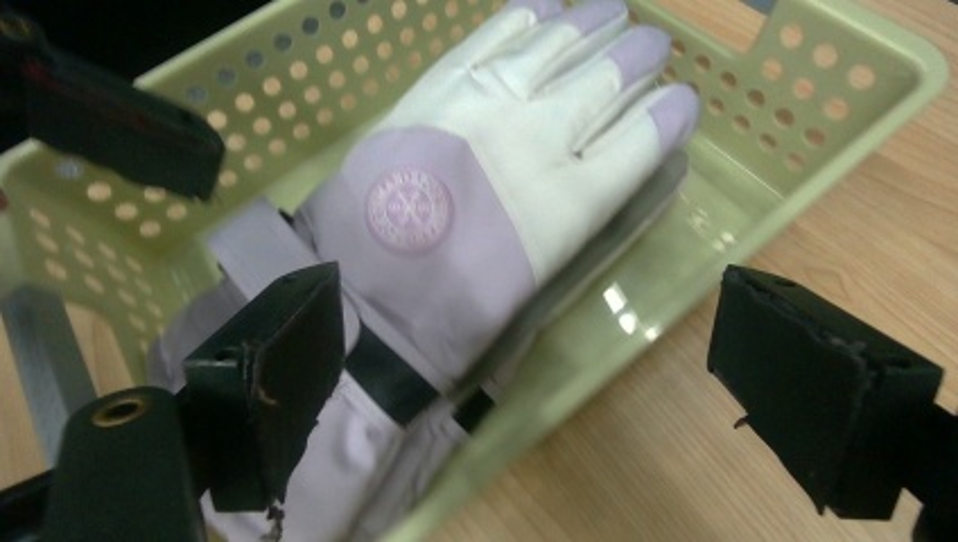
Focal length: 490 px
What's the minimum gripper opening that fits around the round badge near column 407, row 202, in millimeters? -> 28 millimeters
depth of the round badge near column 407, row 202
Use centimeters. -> 16.7 centimeters
